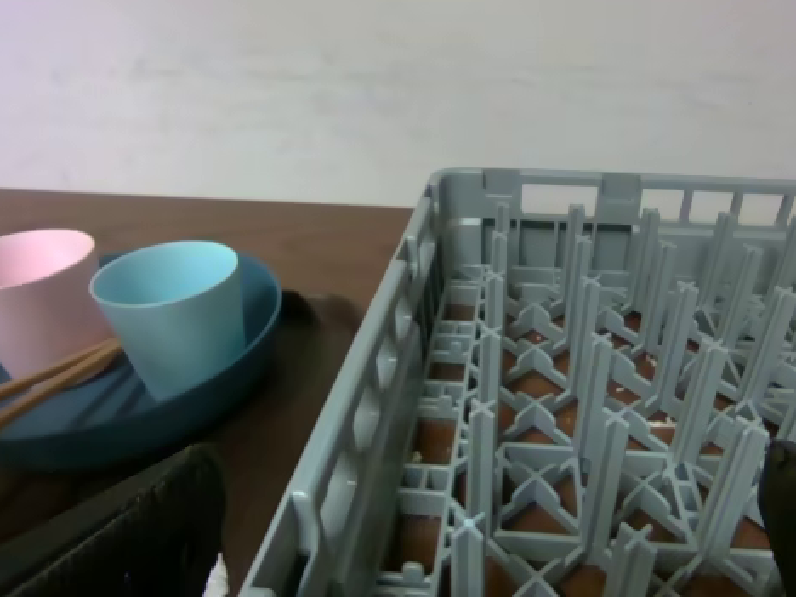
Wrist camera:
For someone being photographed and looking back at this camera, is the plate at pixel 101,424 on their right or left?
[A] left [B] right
B
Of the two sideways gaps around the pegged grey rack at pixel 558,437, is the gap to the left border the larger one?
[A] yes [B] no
A
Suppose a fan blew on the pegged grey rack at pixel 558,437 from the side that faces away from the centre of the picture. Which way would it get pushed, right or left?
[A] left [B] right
A
